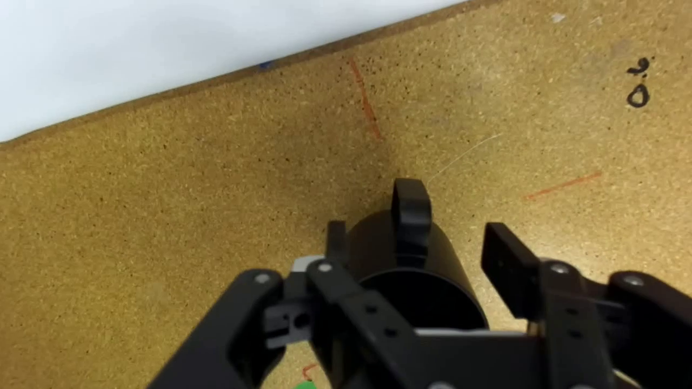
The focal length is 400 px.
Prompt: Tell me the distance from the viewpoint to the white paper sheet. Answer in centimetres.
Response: 27.7 centimeters

